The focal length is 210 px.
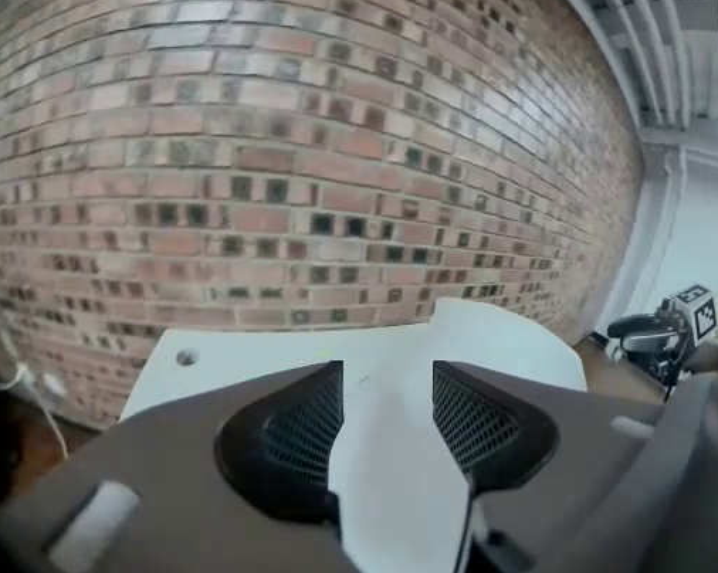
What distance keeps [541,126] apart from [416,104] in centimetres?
52.3

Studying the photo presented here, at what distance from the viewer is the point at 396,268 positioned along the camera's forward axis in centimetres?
55.6

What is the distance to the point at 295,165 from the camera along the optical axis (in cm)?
37.6

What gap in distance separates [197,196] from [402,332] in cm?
61.0

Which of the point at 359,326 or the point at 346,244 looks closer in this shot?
the point at 346,244

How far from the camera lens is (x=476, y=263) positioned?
2.070 feet

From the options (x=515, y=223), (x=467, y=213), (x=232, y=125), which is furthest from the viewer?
(x=515, y=223)

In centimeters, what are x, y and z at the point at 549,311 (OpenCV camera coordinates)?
(114.1, 18.4, 100.5)

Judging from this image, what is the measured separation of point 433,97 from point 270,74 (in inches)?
14.09

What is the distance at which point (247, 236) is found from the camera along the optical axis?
0.418 metres

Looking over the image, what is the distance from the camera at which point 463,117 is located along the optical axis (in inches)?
15.65

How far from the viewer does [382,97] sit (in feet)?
1.127

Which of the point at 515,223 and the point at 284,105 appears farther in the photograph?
the point at 515,223

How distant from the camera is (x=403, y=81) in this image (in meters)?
0.332

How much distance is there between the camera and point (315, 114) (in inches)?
13.23

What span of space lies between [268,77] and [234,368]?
57.8 centimetres

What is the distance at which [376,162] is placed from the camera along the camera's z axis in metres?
0.412

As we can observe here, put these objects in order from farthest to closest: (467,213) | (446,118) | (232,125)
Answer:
(467,213) > (446,118) > (232,125)

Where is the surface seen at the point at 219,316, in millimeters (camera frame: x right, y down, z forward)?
(-341, 80, 485)

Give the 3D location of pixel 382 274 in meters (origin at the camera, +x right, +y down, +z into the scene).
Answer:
(0.061, -0.031, 0.551)

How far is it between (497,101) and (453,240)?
43.5 centimetres

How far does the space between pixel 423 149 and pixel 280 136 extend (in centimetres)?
31.6
